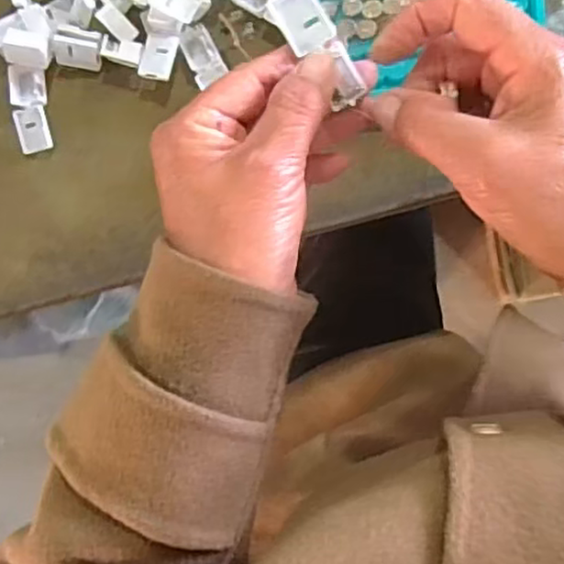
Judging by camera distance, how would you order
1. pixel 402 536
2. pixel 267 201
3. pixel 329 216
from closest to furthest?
pixel 402 536 < pixel 267 201 < pixel 329 216

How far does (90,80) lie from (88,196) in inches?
2.83

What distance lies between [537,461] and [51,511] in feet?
0.613

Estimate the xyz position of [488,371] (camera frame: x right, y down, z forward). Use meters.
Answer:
(0.122, 0.053, 0.401)

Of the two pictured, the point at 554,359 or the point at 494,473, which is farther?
the point at 554,359

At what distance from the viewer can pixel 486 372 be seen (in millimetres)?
401

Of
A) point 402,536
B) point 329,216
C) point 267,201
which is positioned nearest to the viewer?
point 402,536

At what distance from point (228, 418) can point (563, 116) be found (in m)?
0.168

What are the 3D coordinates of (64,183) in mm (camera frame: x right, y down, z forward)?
(-131, -60, 421)

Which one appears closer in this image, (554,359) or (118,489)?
(118,489)

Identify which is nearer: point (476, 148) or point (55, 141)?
point (476, 148)

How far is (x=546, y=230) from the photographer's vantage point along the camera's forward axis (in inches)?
9.54

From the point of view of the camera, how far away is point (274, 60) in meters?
0.287

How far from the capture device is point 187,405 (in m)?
0.259

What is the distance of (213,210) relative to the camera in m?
0.263

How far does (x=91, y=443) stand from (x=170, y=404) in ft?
0.136

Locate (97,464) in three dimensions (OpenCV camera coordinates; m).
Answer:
(-0.070, 0.069, 0.271)

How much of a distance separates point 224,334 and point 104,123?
0.707 feet

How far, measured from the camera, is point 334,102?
0.288 m

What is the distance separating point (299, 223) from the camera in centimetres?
27.1

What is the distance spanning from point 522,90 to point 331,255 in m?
0.347

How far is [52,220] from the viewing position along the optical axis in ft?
1.380

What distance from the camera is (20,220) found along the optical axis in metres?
0.422
